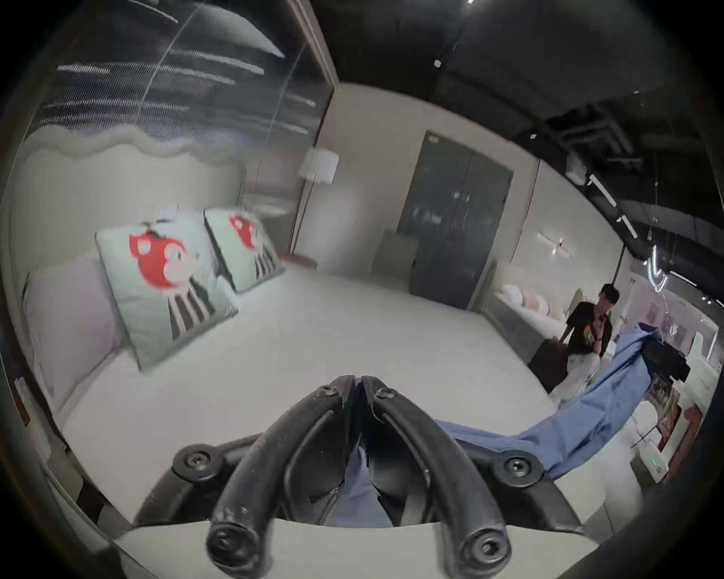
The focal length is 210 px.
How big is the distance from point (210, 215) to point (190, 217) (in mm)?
106

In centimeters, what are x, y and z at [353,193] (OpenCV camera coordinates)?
(-12.1, -125.6, 263.3)

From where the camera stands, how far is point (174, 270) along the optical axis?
18.31 inches

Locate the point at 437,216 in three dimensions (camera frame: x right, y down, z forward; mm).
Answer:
(1019, -987, 2689)

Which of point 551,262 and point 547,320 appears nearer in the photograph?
point 547,320

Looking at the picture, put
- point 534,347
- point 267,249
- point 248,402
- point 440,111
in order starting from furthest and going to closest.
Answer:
point 440,111
point 534,347
point 267,249
point 248,402

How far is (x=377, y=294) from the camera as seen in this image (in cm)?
129.0

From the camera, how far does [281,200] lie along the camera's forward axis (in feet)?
6.781

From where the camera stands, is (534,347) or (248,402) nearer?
(248,402)

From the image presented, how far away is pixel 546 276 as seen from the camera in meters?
2.816

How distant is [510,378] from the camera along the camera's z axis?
769mm

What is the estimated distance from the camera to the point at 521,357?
1756mm

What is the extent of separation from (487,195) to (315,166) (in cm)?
232.3

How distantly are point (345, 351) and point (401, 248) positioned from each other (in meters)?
1.527

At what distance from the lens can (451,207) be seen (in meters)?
2.633

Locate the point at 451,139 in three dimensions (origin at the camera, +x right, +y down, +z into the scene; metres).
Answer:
(1.218, -2.045, 2.291)

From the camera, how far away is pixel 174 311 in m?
0.434

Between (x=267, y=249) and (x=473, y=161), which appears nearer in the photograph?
(x=267, y=249)

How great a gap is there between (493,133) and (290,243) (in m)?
3.295

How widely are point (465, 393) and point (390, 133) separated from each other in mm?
2963

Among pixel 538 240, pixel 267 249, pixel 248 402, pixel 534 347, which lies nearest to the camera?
pixel 248 402

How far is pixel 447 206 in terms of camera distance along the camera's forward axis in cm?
262.9

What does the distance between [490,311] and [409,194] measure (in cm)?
194.1
